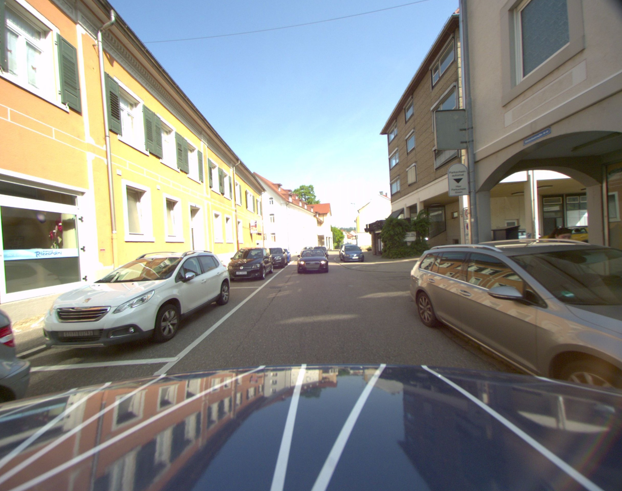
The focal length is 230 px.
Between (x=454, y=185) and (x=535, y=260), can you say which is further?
(x=454, y=185)

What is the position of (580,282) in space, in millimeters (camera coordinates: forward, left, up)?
(3223, -3578, -495)

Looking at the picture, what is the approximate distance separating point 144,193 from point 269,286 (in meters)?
5.86

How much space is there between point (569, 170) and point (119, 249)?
12531 mm

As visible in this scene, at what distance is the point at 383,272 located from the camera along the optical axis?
43.3 feet

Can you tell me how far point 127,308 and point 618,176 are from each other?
1066 centimetres

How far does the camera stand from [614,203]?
5947 millimetres

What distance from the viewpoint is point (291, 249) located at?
1571 inches

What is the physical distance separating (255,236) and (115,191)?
694 inches

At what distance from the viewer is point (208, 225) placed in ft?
43.5

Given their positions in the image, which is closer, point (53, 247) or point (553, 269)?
point (553, 269)

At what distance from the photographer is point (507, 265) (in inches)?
111

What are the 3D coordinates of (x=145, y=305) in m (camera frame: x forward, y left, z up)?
(3.57, 2.60, -0.94)

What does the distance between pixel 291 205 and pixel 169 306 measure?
37479mm

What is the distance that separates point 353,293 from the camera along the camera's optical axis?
7.90 m

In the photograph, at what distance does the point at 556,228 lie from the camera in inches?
818

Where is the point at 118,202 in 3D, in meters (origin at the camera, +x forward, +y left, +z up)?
(7.09, 5.99, 1.32)

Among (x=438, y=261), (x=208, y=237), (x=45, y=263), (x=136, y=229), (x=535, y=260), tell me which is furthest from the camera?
(x=208, y=237)

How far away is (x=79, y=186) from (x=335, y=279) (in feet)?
30.7

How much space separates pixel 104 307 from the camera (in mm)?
3403

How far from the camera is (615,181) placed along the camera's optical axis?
5.81 meters

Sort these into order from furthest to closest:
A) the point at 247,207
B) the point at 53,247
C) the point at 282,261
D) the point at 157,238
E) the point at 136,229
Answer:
1. the point at 247,207
2. the point at 282,261
3. the point at 157,238
4. the point at 136,229
5. the point at 53,247

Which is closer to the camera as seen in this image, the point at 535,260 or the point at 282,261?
the point at 535,260
